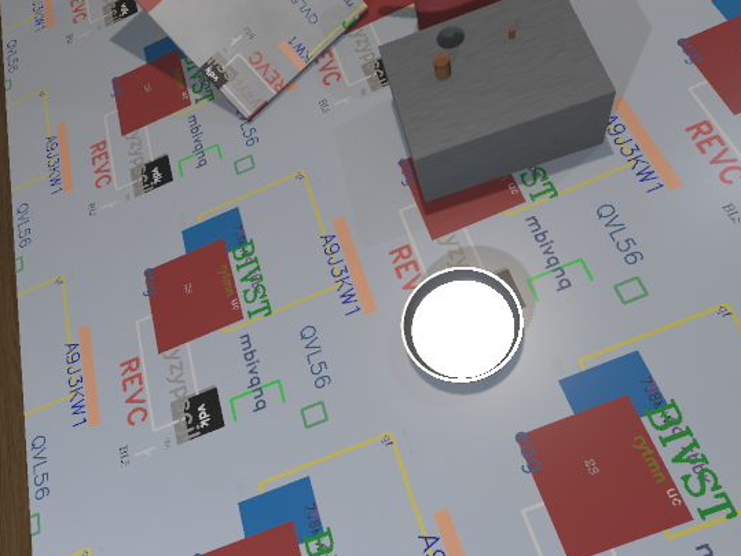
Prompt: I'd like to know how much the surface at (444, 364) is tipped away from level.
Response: roughly 0°

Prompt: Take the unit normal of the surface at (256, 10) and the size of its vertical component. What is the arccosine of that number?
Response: roughly 35°

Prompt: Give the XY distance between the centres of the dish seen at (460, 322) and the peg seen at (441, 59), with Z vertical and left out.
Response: roughly 0.166 m

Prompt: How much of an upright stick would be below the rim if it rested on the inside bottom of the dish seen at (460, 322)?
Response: roughly 0.011 m

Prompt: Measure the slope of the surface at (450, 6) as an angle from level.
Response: roughly 90°

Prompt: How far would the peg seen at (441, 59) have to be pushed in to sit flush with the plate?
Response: roughly 0.011 m

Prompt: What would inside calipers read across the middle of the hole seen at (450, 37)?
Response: roughly 0.020 m

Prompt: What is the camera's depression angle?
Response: roughly 62°

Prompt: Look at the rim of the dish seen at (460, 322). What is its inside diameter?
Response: roughly 0.074 m

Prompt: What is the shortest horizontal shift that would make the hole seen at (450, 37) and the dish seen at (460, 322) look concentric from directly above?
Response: roughly 0.195 m

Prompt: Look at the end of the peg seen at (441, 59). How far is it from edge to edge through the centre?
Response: roughly 0.011 m

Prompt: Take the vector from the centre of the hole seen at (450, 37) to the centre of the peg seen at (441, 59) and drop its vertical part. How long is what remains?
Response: roughly 0.030 m

